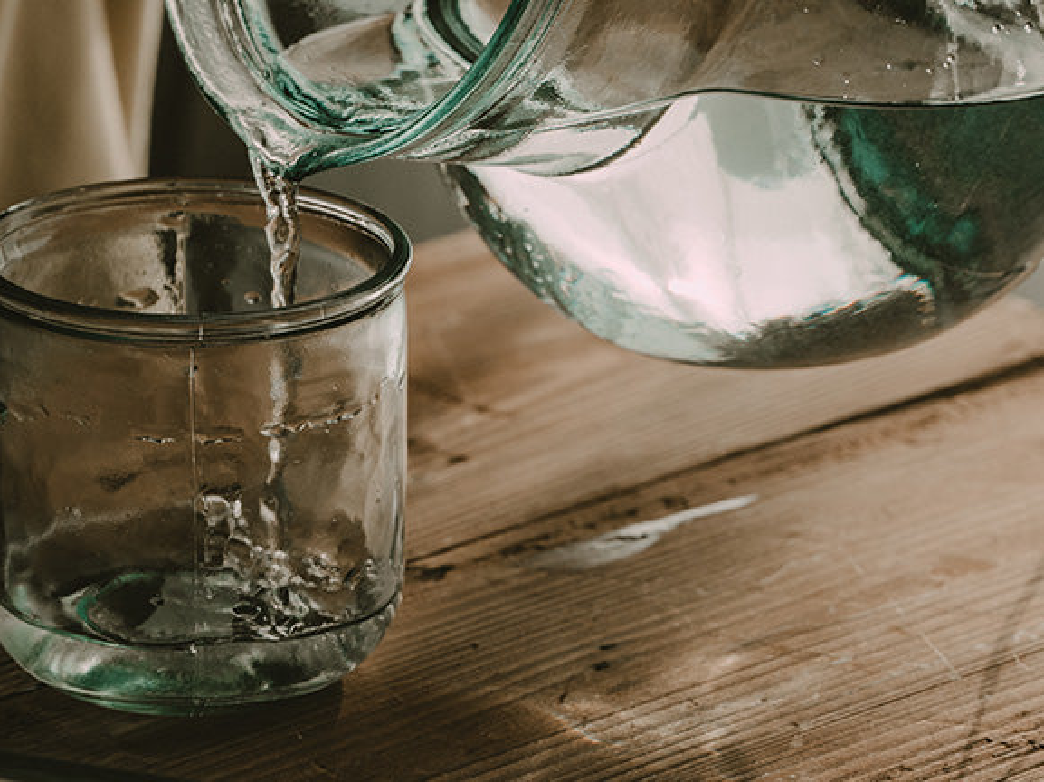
**Question:** Looking at this picture, how long is the glass base? Tell me briefly.
**Answer:** It measures roughly 63 mm.

**Question:** Depth of the rim of drinking glass @ <170, 319> from the viewer? Tell me briefly.
**Answer:** Somewhere near 492 mm.

**Question:** What distance separates the glass base from the camera? Tell me briefly.
**Answer:** Roughly 509 mm from the viewpoint.

**Question:** Please report the distance between the lens and the drinking glass @ <189, 442>. Tell me briefly.
**Answer:** Looks like 506 mm.

